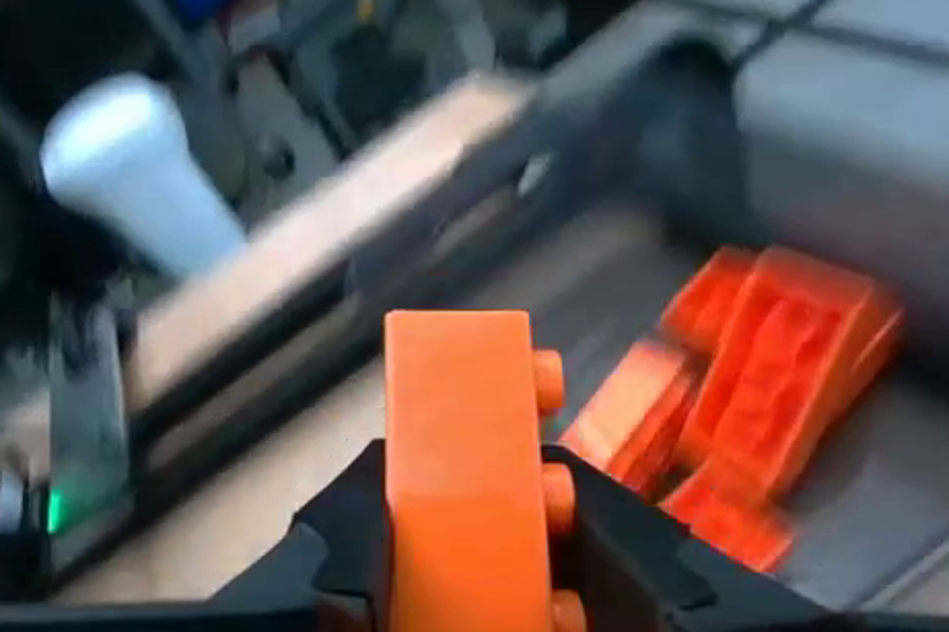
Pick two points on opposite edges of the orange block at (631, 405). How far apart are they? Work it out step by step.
Physical span ≈ 3.0 cm
Edges: (601, 385), (676, 435)
Apparent span = sqrt((676 - 601)^2 + (435 - 385)^2) = 90 px
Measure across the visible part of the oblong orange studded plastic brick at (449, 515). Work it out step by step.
Physical span ≈ 2.0 cm
Edges: (390, 516), (544, 514)
Apparent span = sqrt((544 - 390)^2 + (516 - 514)^2) = 154 px
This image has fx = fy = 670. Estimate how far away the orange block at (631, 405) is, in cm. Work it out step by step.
Distance from the camera = focal length * physical span / apparent span = 670 * 3.0 / 90 = 22.3 cm
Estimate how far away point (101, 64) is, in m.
2.796
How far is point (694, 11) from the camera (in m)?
1.933
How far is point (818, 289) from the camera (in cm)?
20.5
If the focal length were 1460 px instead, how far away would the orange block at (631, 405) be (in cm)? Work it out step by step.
Distance from the camera = focal length * physical span / apparent span = 1460 * 3.0 / 90 = 48.7 cm
